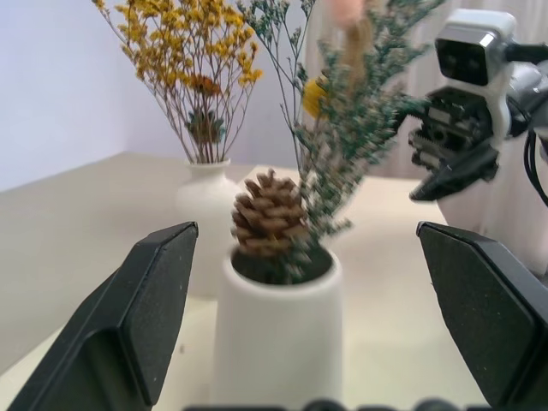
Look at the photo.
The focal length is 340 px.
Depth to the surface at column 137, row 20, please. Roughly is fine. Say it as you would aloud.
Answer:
Twenty-nine centimetres
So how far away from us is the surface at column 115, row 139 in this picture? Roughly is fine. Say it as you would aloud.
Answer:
Ninety-one centimetres
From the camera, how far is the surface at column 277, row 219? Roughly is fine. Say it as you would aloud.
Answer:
Sixteen centimetres
